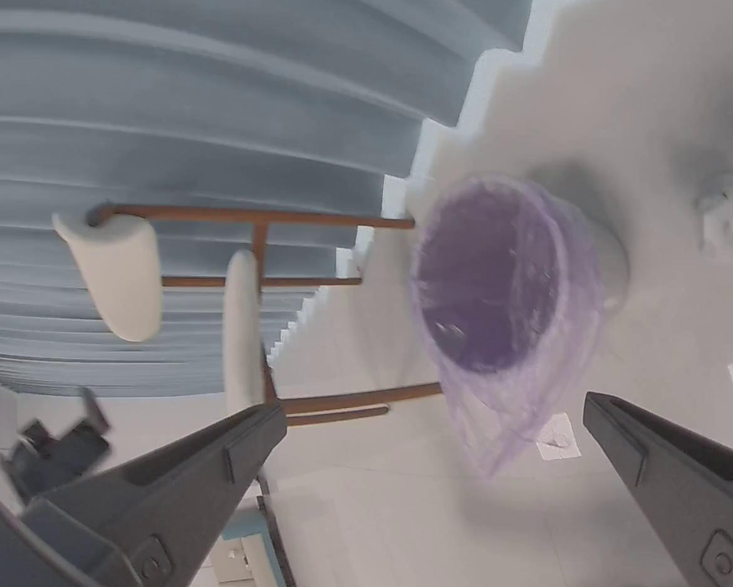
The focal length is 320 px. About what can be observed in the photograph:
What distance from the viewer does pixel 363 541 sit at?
1.204m

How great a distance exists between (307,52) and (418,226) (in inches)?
19.27

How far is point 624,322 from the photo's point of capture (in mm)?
372

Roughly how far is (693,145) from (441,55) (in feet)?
1.613

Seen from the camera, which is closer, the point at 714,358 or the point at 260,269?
the point at 714,358

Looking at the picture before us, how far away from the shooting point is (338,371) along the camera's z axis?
1318 mm

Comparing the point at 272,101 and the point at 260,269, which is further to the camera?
the point at 260,269

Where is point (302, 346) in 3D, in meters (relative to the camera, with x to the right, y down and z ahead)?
(-0.330, 0.272, 1.716)

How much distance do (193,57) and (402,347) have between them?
81.1cm

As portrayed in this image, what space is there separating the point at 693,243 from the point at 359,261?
0.962 m

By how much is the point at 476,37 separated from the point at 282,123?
1.373 feet

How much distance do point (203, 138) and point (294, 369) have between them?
1.516 metres

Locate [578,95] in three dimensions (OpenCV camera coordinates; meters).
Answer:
(0.337, -0.322, 0.397)

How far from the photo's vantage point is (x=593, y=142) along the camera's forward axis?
39.2cm

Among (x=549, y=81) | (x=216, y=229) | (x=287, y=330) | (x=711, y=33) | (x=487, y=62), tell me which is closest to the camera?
(x=711, y=33)

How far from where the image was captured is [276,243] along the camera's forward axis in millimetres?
976

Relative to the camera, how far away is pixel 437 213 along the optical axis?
1.324 feet

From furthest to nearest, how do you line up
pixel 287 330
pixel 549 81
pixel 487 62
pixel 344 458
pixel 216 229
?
pixel 287 330 > pixel 344 458 > pixel 216 229 > pixel 487 62 > pixel 549 81

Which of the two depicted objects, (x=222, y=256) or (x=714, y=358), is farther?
(x=222, y=256)

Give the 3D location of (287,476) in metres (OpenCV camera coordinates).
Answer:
(-0.609, 1.316, 2.260)

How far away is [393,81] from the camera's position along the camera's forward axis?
52.6 cm

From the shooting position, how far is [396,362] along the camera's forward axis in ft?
3.023

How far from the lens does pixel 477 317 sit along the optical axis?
0.399 meters
